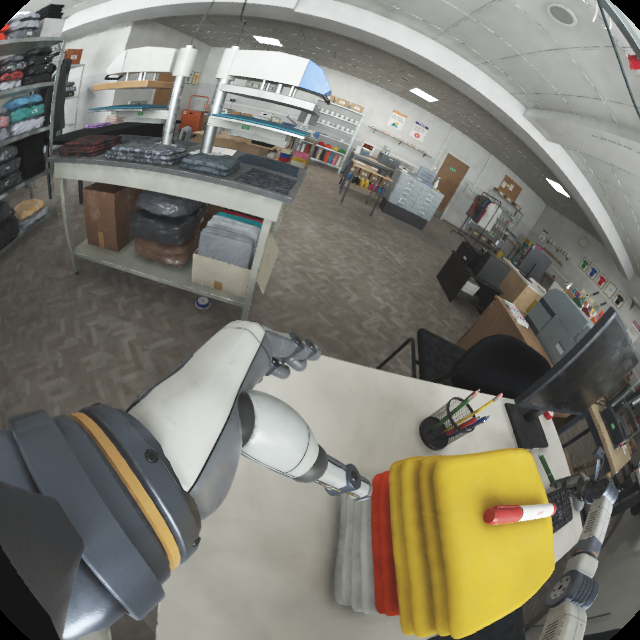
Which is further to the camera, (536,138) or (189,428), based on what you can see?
(536,138)

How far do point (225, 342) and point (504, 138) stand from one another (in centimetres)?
649.2

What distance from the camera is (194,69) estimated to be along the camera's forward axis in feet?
13.071

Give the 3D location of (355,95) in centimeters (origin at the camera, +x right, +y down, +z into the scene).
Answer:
(94.3, -596.2, 505.9)

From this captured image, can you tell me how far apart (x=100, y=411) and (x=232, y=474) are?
0.048 metres

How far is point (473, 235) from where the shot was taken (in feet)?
23.456

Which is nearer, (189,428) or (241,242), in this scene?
(189,428)

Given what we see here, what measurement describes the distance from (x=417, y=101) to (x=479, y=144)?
2.406 m

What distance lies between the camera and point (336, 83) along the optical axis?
4846mm

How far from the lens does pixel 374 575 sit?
0.203m

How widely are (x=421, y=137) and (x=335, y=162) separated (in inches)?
103.28

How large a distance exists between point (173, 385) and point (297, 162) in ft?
17.672

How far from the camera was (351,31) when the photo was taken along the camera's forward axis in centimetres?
168.2

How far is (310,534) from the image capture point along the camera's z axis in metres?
0.293

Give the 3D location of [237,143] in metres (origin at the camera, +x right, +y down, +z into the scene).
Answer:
(-0.909, -1.944, 2.310)

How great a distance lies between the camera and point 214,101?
884 mm

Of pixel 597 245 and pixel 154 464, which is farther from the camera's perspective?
pixel 597 245

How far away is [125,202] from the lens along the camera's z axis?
45.47 inches

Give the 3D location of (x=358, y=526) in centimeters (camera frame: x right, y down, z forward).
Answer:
(5.3, 28.4, 27.7)

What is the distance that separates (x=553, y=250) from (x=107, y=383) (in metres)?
10.460

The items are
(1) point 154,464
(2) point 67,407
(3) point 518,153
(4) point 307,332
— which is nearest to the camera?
(1) point 154,464

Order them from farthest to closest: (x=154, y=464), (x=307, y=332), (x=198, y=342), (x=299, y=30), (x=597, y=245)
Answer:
(x=597, y=245), (x=299, y=30), (x=307, y=332), (x=198, y=342), (x=154, y=464)

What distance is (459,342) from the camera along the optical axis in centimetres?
169.1
